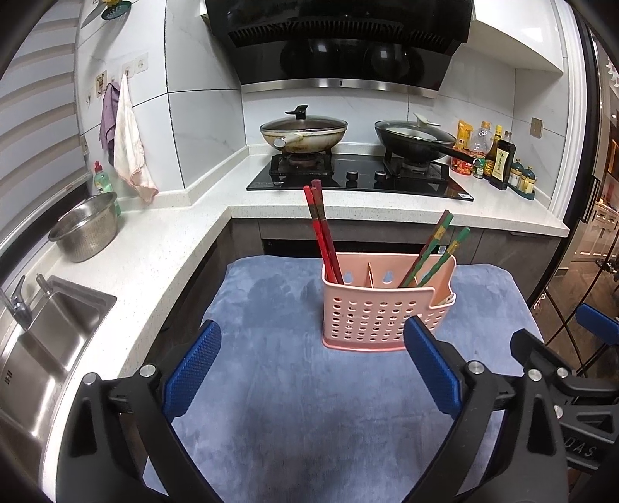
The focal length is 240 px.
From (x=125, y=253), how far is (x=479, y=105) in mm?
1575

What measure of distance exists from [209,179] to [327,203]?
43.3 centimetres

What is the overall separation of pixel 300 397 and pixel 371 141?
1.092m

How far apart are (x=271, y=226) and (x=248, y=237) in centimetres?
8.9

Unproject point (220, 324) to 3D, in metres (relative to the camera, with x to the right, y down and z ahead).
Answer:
(-0.160, 0.132, 0.392)

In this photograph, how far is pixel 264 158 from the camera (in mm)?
1041

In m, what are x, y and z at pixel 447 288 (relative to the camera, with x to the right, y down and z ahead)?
(0.202, 0.056, 0.307)

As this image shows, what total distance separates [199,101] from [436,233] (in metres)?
0.795

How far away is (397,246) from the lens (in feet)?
2.275

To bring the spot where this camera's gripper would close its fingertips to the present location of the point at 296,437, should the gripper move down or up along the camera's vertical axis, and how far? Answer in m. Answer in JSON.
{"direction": "down", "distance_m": 0.211}

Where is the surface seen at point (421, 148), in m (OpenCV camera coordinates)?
(0.376, -0.348, 0.692)

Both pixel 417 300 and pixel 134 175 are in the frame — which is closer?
pixel 417 300

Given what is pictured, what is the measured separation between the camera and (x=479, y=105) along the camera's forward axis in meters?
0.812

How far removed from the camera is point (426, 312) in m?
0.287

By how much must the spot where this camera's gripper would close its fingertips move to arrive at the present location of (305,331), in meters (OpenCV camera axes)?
(-0.007, 0.100, 0.253)

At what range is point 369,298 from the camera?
0.893ft

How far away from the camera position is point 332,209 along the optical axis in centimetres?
62.6

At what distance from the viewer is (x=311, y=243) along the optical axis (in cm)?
71.9

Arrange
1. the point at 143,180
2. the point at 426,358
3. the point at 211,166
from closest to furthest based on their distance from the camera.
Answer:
1. the point at 426,358
2. the point at 143,180
3. the point at 211,166

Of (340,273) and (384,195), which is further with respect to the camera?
(384,195)

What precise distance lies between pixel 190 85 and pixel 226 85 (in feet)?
0.940

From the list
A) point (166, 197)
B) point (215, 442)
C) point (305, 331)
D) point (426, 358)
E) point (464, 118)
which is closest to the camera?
point (426, 358)

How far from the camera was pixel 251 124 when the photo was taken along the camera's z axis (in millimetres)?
1036

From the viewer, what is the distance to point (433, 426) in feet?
0.762

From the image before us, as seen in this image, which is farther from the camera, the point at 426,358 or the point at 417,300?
the point at 417,300

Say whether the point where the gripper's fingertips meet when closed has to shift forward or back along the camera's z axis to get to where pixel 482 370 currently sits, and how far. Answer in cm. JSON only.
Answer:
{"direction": "back", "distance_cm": 6.9}

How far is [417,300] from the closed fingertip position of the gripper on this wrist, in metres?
0.195
